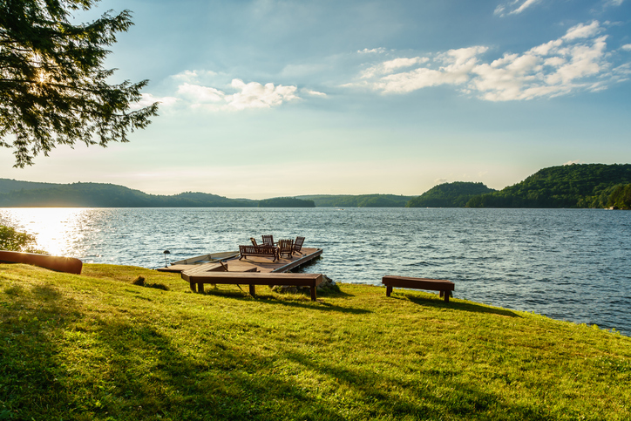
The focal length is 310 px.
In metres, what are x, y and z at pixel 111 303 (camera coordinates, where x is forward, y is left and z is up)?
(6.29, 4.15, -1.89)

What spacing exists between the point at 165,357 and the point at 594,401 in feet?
20.1

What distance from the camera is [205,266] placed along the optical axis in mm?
12945

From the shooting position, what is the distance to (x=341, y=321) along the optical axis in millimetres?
7500

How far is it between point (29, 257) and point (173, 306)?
7.78 metres

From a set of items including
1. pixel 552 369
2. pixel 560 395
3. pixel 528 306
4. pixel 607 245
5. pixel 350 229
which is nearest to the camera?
pixel 560 395

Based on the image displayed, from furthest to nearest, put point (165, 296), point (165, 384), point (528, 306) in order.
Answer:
point (528, 306), point (165, 296), point (165, 384)

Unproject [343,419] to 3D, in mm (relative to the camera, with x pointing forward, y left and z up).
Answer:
(3547, -324, -2393)

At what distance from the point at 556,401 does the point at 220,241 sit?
4055cm

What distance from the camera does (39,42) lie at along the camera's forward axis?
26.5 feet

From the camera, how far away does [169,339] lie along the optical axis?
5.02 meters

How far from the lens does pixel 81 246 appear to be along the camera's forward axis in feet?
127

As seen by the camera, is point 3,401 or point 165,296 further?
point 165,296

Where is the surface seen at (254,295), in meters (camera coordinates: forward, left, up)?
(9.88, 1.93, -2.69)

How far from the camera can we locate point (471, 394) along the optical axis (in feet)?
14.1

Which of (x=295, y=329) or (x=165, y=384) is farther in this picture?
(x=295, y=329)

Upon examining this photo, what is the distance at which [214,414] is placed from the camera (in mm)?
3381

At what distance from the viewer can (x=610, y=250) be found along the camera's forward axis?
3353cm

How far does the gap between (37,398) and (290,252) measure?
20.3m

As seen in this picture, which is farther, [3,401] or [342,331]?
[342,331]

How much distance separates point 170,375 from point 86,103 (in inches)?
410

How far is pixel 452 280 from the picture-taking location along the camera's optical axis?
798 inches

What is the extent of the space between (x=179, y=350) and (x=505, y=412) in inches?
180
